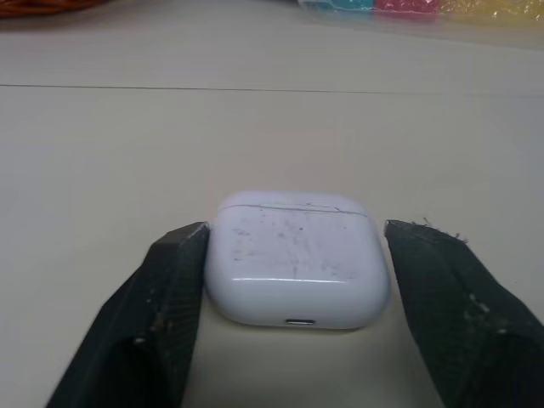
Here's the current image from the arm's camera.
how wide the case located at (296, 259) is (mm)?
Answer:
approx. 49 millimeters
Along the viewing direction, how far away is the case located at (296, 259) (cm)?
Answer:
approx. 8.9 centimeters
